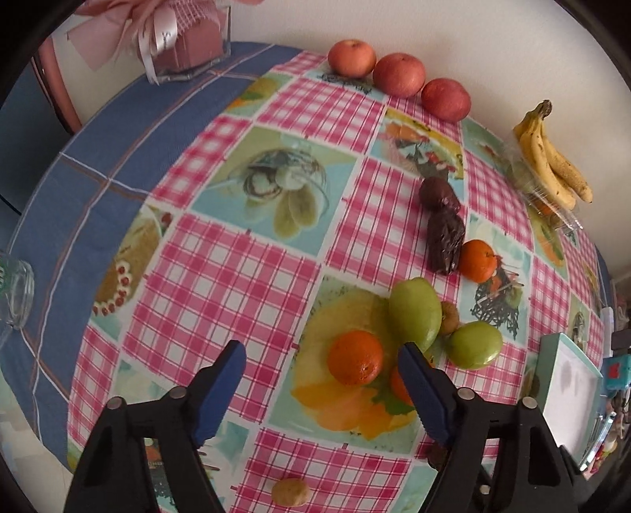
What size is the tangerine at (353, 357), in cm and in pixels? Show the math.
Physical span ≈ 3.5 cm
Endpoints: (327, 357), (383, 357)
Span in pixels = 383 − 327 = 56 px
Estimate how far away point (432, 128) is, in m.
0.261
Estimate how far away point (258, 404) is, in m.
0.144
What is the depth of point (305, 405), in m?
0.149
